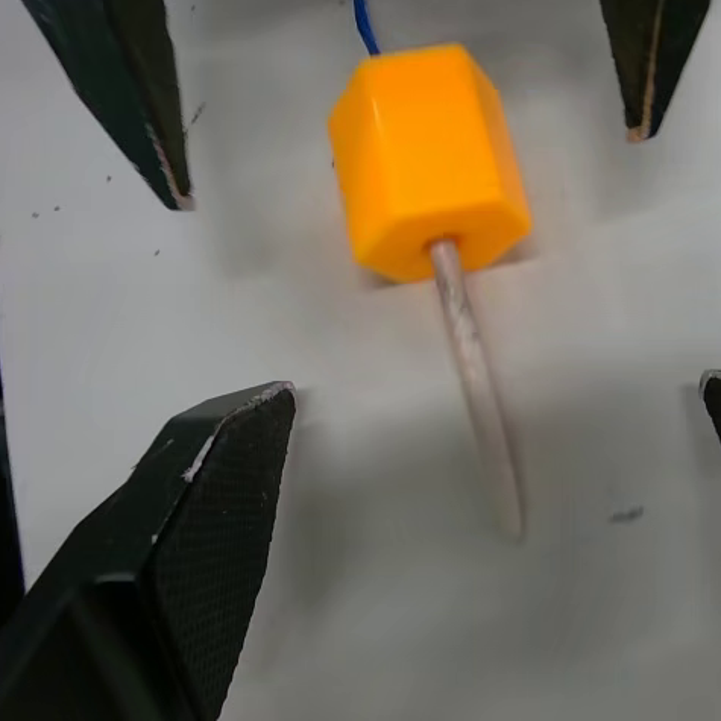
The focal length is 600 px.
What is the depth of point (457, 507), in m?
0.10
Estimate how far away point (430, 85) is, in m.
0.09
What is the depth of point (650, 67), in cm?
8.7
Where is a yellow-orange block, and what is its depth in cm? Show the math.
Position in the image: (418, 129)
Opposite edges: (404, 52), (441, 237)
Size in the image = sqrt((441 - 404)^2 + (237 - 52)^2) = 189 px
Physical size ≈ 3.0 cm
Distance = focal length * physical size / size in the image = 600 * 3.0 / 189 = 9.5 cm
